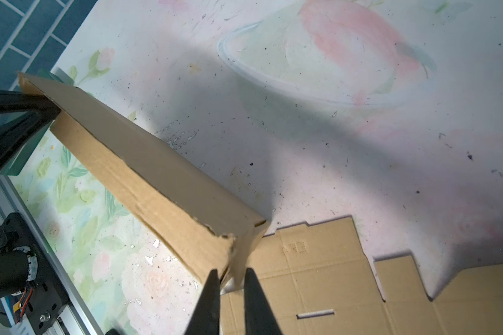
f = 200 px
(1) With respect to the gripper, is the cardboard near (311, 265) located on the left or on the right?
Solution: right
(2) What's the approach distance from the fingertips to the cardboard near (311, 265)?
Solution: 3.8 inches
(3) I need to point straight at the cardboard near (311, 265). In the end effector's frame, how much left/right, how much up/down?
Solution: right by 3.8 inches / down by 4.5 inches
